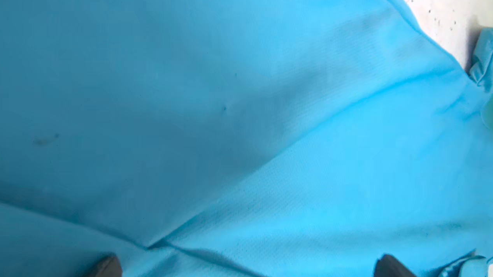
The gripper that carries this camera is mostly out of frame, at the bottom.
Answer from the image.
Do we move right or left to line up with the blue fabric at (171,87)?
A: left
B: right
Answer:
A
In the direction the gripper is pointing, how far off is the blue fabric at (171,87)?
A: 1.9 centimetres
B: 4.2 centimetres
Answer:
B
